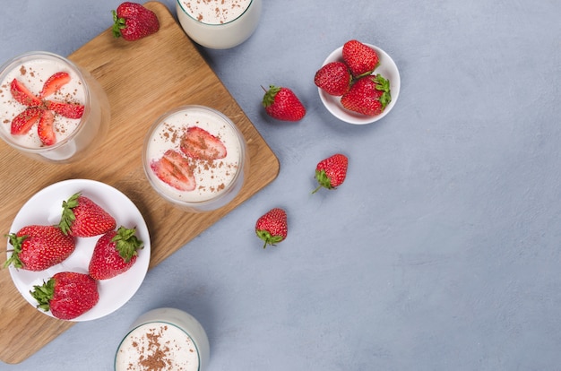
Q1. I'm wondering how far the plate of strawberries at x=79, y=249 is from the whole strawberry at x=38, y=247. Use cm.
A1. 4.2 cm

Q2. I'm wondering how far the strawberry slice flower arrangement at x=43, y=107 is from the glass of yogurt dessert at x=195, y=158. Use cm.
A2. 13.0 cm

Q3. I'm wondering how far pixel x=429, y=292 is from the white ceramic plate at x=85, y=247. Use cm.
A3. 31.7 cm

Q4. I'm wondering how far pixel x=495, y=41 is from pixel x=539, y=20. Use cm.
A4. 4.6 cm

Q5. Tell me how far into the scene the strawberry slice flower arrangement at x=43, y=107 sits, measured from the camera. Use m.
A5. 0.675 m

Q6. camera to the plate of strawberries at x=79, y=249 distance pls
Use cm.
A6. 71.8 cm

